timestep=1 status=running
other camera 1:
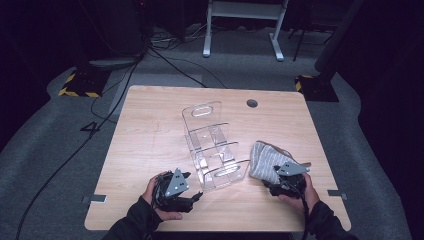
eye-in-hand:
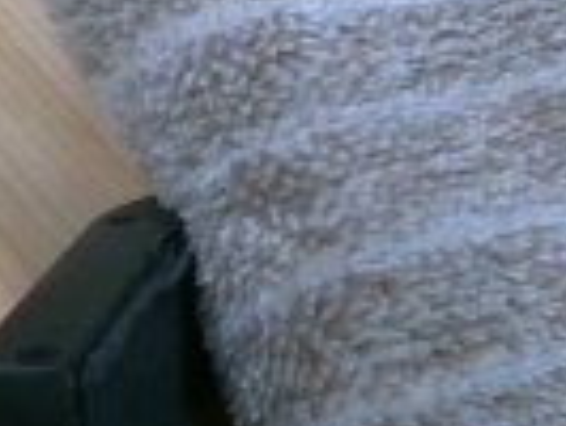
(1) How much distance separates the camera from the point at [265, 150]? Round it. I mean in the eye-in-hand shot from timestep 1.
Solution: 8 cm
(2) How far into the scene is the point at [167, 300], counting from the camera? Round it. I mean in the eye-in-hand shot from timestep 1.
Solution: 8 cm
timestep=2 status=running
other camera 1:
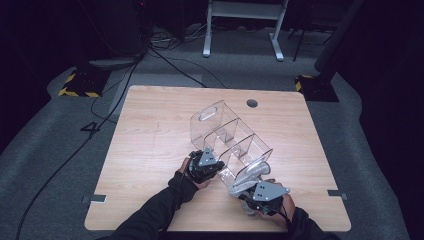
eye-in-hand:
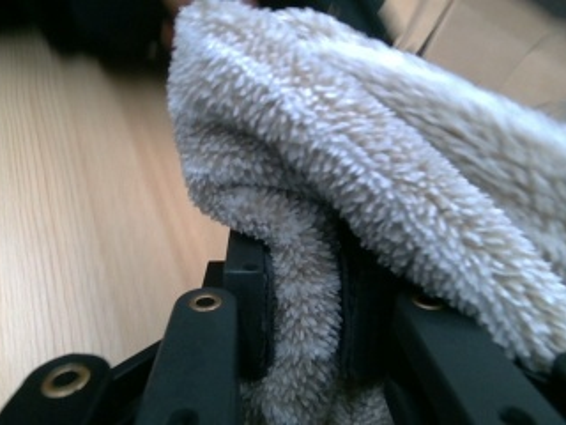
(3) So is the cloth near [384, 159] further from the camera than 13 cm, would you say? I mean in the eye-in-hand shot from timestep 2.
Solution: No
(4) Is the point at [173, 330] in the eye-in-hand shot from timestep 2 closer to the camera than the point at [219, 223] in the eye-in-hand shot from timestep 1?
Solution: Yes
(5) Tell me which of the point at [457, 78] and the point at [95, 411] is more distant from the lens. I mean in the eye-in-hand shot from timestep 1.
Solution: The point at [457, 78]
